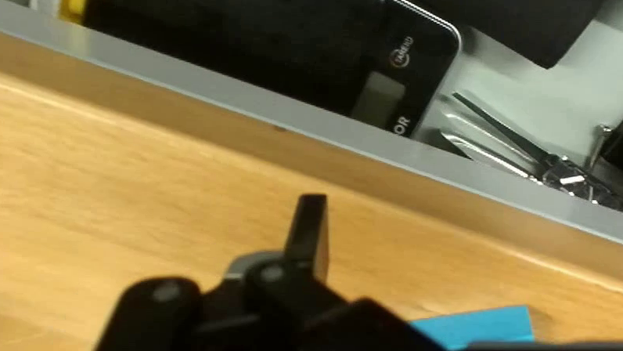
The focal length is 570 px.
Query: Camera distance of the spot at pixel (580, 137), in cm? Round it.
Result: 38 centimetres
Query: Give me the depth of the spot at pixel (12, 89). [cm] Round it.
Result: 24 centimetres
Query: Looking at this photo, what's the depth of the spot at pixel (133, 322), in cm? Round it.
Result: 10 centimetres
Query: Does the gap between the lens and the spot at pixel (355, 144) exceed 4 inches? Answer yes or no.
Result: yes
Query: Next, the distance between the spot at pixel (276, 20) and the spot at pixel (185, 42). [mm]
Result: 60 millimetres
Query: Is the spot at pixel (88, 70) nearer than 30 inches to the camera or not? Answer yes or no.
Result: yes
